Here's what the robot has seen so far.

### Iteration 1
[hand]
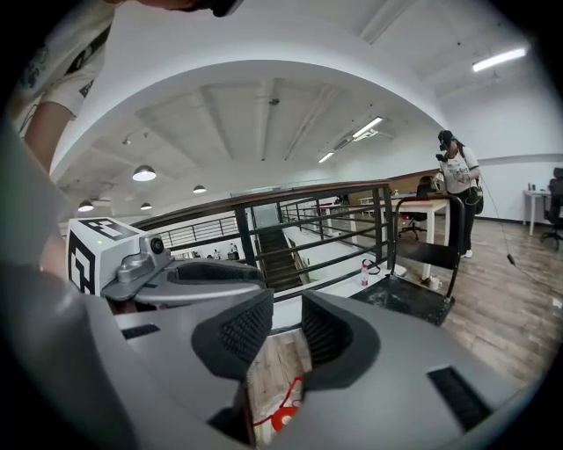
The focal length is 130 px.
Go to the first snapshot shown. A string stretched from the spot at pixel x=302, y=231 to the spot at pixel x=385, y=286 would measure ten feet.
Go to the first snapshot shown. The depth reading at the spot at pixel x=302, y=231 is thirteen feet.

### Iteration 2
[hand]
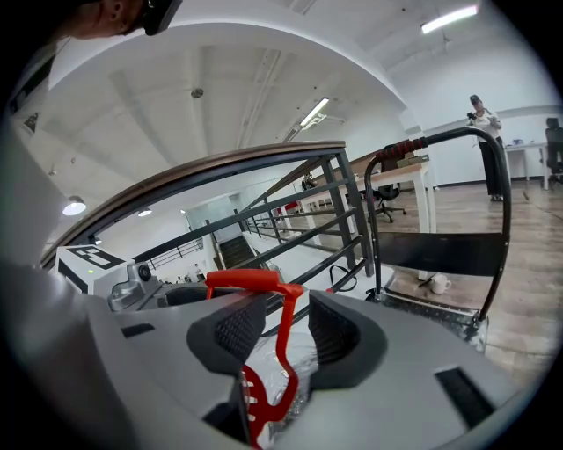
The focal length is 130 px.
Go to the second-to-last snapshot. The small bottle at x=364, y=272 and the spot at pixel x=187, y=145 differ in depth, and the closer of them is the small bottle at x=364, y=272.
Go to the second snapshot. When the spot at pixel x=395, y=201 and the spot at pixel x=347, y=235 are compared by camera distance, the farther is the spot at pixel x=395, y=201.
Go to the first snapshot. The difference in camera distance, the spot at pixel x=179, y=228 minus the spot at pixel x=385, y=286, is sixteen feet.
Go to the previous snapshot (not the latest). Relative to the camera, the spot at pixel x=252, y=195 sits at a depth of three feet.
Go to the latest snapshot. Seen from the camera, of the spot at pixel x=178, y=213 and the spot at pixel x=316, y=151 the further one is the spot at pixel x=178, y=213.
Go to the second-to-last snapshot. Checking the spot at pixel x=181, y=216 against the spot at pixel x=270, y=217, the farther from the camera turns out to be the spot at pixel x=270, y=217.
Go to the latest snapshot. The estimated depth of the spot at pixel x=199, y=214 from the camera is nineteen feet.
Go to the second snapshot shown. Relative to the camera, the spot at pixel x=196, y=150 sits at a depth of thirteen feet.
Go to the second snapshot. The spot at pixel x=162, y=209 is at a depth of sixteen feet.
